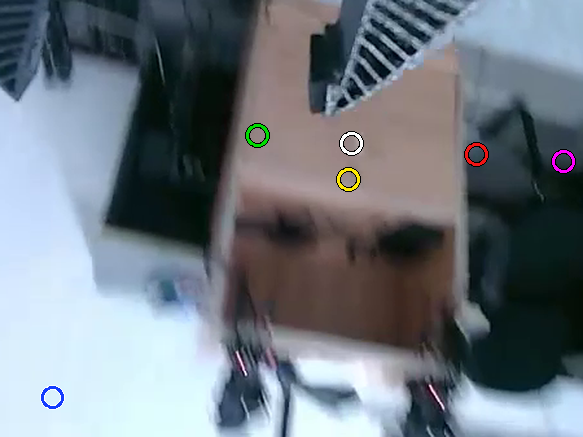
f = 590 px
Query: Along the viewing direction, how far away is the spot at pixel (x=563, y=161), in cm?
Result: 206 cm.
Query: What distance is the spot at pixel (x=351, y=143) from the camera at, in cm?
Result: 118 cm.
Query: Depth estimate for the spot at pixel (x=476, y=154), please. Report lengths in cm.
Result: 204 cm.
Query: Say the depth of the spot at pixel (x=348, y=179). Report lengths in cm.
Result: 114 cm.
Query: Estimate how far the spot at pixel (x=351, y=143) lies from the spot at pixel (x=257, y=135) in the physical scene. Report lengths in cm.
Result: 19 cm.
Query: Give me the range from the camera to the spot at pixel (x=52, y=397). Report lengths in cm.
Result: 129 cm.
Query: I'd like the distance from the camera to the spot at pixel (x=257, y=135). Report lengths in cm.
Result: 112 cm.
